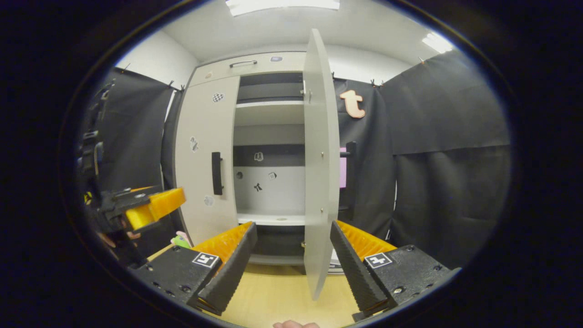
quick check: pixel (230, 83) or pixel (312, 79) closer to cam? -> Pixel (312, 79).
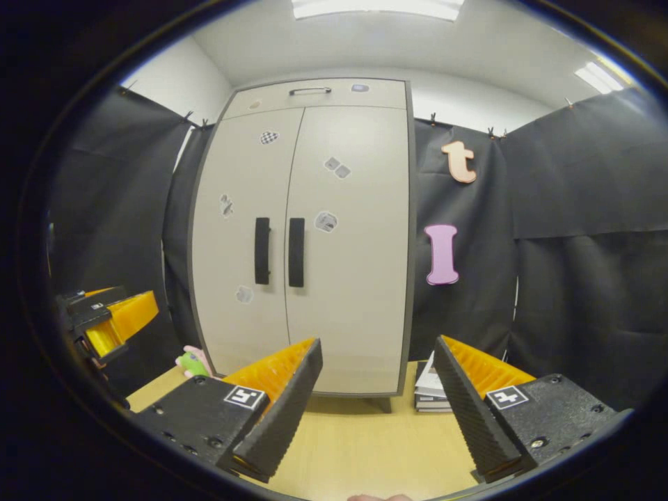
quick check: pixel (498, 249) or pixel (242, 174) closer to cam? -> Pixel (242, 174).
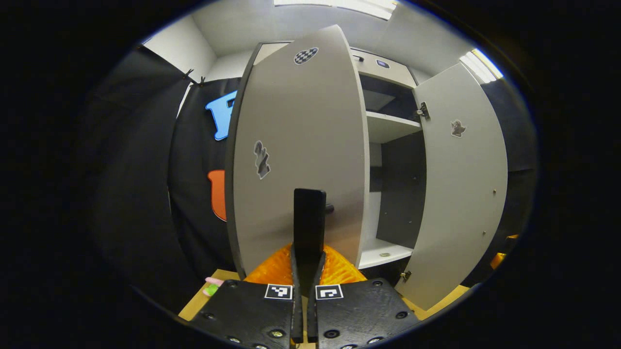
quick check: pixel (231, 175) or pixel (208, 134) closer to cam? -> Pixel (231, 175).
